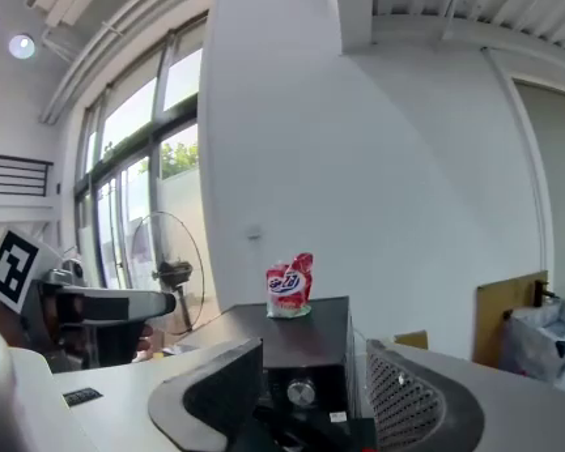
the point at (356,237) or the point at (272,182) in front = the point at (356,237)
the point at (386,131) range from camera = 104.4 cm
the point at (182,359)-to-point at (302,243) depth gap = 110.9 cm
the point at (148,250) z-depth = 207.3 cm
